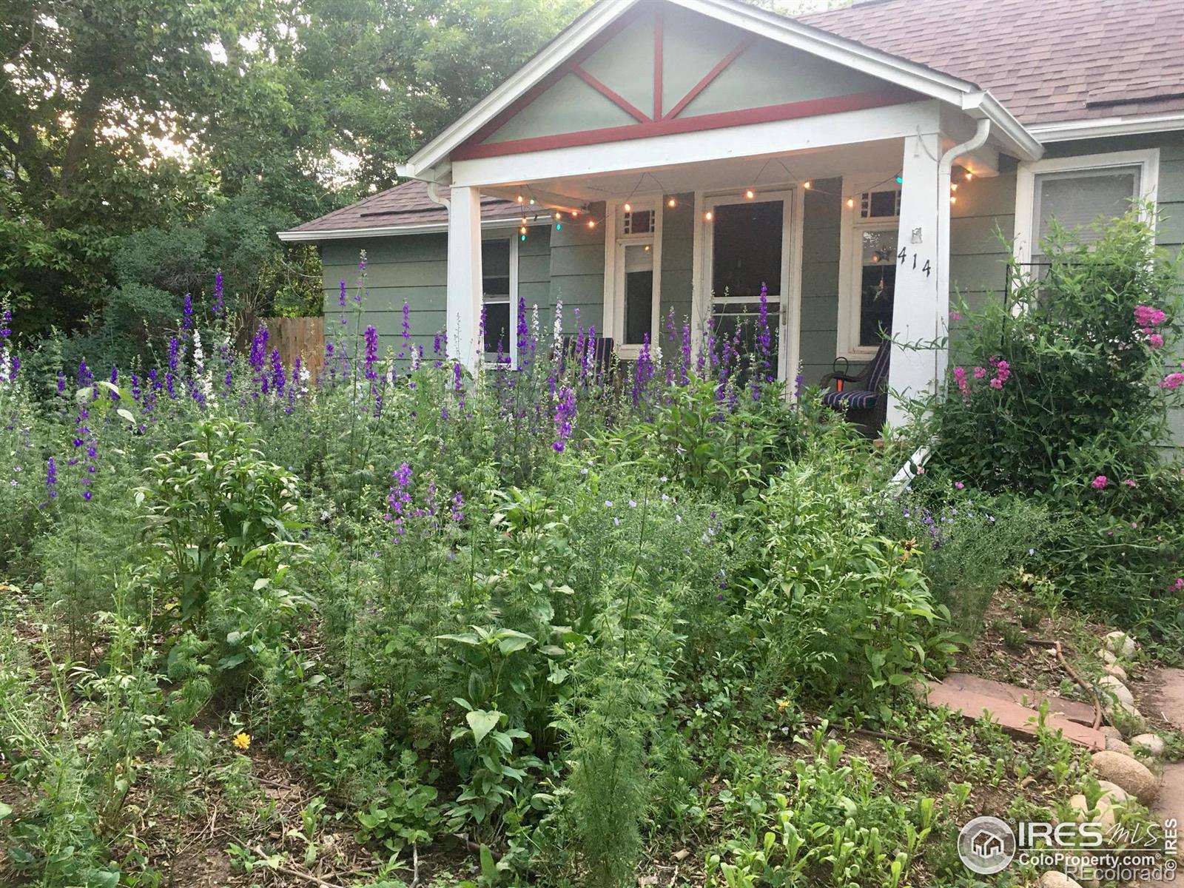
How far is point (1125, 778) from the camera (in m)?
2.951
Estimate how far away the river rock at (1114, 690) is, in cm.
370.3
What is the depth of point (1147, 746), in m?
3.299
